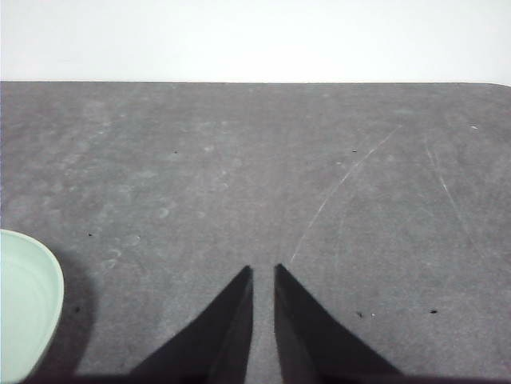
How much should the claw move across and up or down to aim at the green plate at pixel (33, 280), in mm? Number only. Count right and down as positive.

(-166, 83)

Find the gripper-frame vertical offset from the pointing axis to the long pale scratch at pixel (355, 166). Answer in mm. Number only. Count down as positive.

57

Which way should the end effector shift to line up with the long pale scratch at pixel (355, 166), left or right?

right

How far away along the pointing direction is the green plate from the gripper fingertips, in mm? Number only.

116

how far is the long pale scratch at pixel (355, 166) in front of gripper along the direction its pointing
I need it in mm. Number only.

311

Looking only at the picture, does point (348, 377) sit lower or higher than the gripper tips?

lower

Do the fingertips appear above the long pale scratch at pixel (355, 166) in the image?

no

